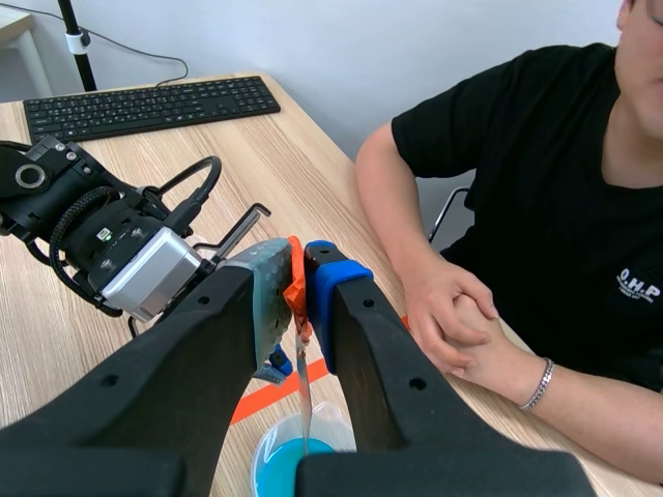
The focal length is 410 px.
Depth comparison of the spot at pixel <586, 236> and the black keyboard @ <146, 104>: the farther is the black keyboard @ <146, 104>.
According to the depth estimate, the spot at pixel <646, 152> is 43.7cm from the camera.
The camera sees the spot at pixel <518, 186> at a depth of 57.1cm.
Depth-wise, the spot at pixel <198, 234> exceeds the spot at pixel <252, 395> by 13.3cm.
